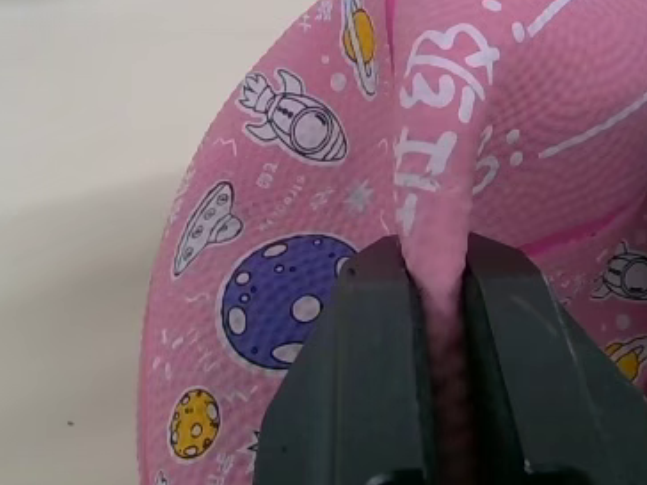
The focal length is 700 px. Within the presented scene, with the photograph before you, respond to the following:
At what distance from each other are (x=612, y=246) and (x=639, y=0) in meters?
0.05

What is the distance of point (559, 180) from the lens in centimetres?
11.3

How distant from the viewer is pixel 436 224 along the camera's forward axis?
8.0 centimetres

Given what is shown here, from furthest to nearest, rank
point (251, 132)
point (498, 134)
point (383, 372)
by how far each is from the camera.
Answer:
point (251, 132) > point (498, 134) > point (383, 372)

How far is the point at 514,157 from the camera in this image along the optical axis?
0.349ft

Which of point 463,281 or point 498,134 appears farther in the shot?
point 498,134

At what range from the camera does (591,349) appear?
0.07 metres

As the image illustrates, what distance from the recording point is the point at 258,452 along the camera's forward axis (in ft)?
0.22

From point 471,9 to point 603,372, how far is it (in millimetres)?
54

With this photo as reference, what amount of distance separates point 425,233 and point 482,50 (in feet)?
0.10

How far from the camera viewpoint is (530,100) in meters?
0.10

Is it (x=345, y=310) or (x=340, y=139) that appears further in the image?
(x=340, y=139)

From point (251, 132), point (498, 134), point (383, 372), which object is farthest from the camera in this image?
point (251, 132)

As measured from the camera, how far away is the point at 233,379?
0.12 meters

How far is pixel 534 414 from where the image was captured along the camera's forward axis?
0.06 meters

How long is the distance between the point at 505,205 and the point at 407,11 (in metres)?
0.04

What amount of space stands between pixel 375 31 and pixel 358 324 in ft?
0.21

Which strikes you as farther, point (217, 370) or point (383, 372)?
point (217, 370)

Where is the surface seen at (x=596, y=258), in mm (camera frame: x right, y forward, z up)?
(53, 133, -3)

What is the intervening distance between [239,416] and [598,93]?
76 millimetres

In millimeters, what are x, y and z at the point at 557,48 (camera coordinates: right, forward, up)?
(35, 100, 29)

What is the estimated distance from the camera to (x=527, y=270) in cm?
7.7

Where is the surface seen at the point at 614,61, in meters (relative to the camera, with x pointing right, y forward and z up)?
(0.046, 0.106, 0.029)
